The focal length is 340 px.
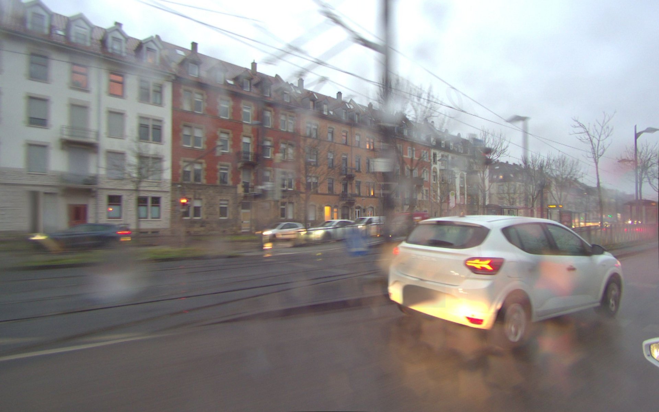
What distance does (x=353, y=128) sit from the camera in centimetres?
677

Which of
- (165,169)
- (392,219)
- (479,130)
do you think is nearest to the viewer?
(392,219)

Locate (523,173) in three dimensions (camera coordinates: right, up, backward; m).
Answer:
(5.97, 1.03, -10.51)

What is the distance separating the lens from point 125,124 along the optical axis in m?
30.4

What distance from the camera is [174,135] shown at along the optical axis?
3313 cm

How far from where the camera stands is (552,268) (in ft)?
14.3

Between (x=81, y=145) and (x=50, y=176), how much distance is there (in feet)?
10.8

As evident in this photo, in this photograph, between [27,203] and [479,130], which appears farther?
[27,203]

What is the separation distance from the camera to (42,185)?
87.1 feet

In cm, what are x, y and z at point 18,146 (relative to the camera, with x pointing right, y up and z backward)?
(-2377, 454, -2561)

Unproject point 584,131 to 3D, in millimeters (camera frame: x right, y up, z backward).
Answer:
(12248, 3580, -16422)

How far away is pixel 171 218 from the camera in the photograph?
32.8 m

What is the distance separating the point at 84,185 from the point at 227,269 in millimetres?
25156

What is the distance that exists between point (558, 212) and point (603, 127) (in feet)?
134

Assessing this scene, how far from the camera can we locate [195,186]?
34.4m

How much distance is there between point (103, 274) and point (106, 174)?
25129mm

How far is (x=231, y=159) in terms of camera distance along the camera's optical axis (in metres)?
37.1

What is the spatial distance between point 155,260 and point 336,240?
7.76 m

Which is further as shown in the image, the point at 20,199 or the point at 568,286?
the point at 20,199

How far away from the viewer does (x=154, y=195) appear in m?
32.0

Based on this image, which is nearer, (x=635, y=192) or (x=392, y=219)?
(x=392, y=219)

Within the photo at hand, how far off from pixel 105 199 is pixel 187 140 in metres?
11.2

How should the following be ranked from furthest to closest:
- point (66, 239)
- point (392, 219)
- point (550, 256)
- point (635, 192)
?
point (635, 192) > point (66, 239) > point (392, 219) > point (550, 256)
